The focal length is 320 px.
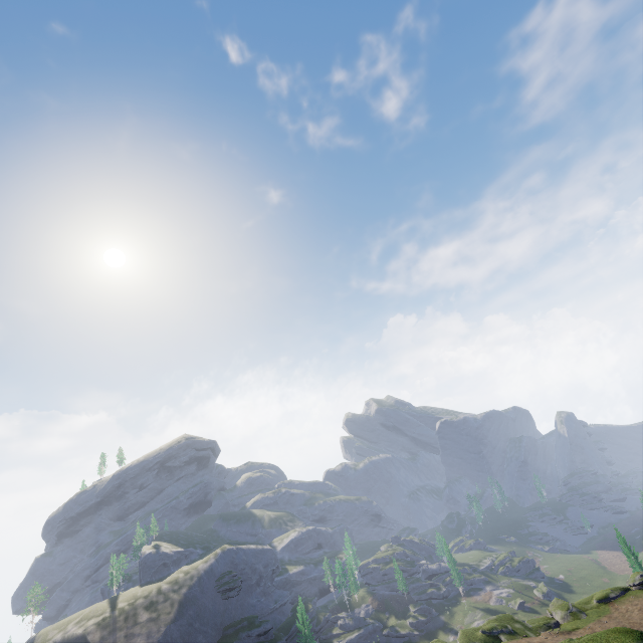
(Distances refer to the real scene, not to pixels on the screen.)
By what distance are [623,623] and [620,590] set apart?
8968 millimetres

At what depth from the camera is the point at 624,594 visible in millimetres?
49938

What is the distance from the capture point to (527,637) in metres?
43.9

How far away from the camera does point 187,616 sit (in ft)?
260

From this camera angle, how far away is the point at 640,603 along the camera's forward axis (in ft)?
154

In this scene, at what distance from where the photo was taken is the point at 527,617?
78.9m

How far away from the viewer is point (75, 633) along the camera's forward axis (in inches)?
2908

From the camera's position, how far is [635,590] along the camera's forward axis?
1975 inches

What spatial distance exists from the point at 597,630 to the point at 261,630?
70645 mm

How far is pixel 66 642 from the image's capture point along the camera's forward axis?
2886 inches

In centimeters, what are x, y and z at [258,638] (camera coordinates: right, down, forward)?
(-1522, 7684, 7794)

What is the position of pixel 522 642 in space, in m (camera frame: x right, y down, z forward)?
(26.45, 42.15, 42.22)

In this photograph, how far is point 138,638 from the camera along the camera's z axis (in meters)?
72.7

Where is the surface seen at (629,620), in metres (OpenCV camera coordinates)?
(42.32, 41.08, 44.19)
